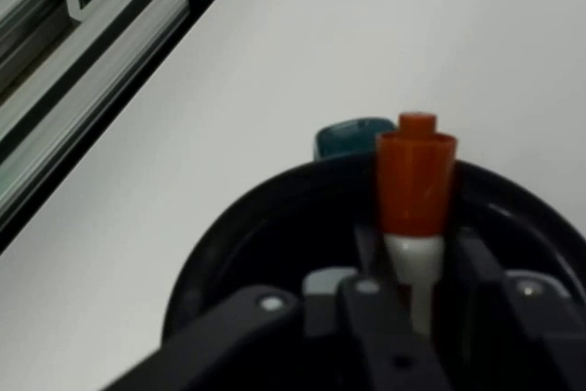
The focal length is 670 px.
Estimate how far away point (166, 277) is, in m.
0.259
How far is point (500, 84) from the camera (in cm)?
30.8
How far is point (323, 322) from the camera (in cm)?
12.5
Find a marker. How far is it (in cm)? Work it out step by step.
Location: (416, 150)
Edge pixels: (379, 219), (445, 226)
Apparent size = sqrt((445 - 379)^2 + (226 - 219)^2) = 66 px
True size ≈ 1.5 cm
Distance = focal length * true size / apparent size = 670 * 1.5 / 66 = 15.2 cm
